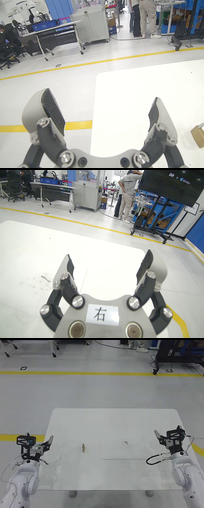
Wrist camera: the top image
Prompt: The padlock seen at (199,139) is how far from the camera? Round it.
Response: 0.2 metres

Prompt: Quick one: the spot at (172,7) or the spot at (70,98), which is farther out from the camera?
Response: The spot at (172,7)

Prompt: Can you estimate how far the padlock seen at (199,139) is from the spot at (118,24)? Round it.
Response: 5.2 metres

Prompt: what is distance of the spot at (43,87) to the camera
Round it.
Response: 1.9 metres

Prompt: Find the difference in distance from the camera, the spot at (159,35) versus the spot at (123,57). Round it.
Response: 0.5 metres

